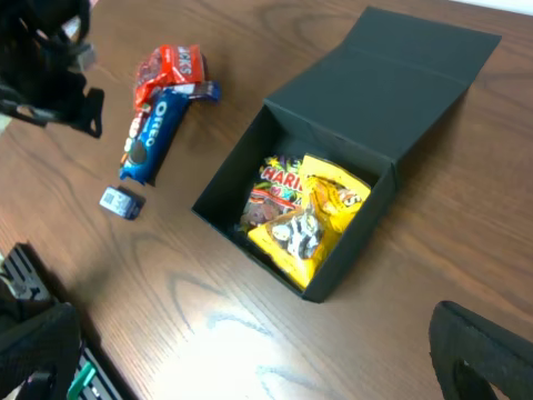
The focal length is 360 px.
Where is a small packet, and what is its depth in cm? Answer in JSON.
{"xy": [172, 67], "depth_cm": 65.3}
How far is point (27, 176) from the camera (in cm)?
81.9
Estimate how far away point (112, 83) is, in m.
0.793
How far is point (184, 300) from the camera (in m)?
0.544
